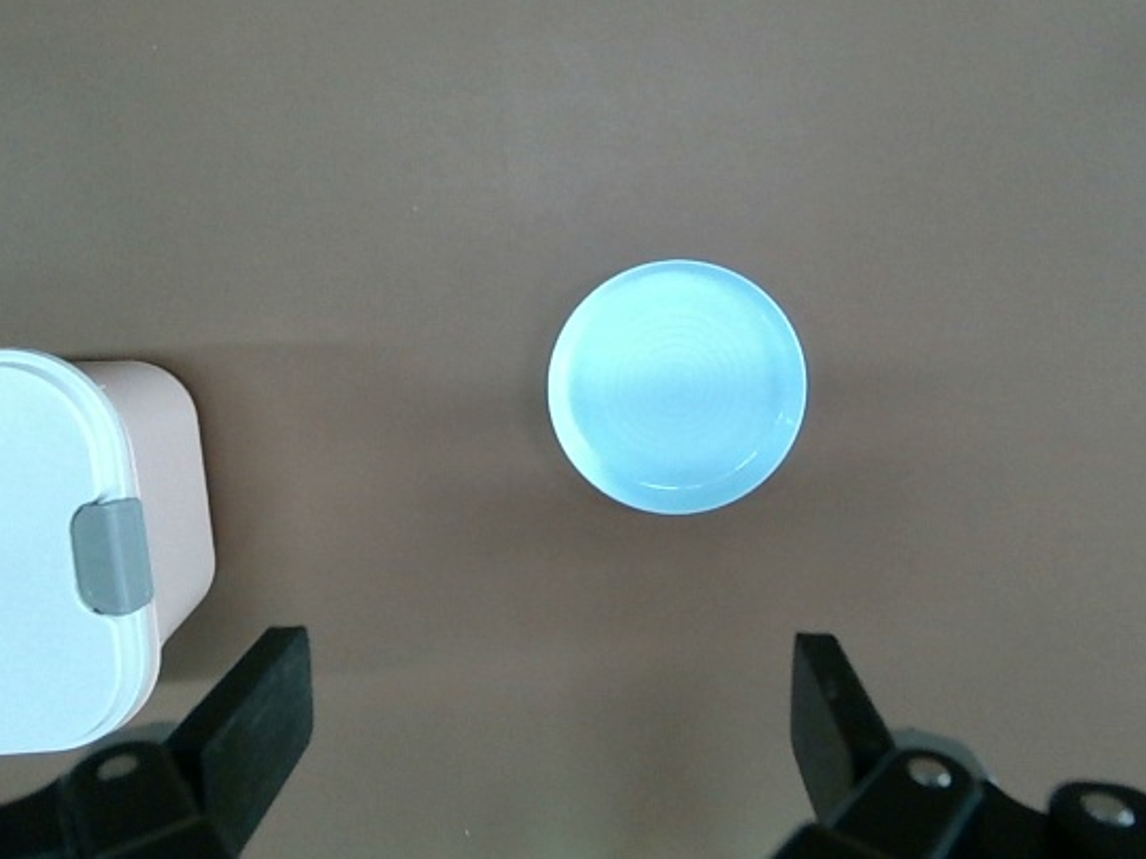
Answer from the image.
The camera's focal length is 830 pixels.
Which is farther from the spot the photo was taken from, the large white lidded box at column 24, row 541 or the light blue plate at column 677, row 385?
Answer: I think the light blue plate.
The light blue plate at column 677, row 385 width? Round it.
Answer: roughly 7 inches
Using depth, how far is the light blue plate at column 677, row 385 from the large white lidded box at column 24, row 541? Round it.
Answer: Somewhere around 16 inches.
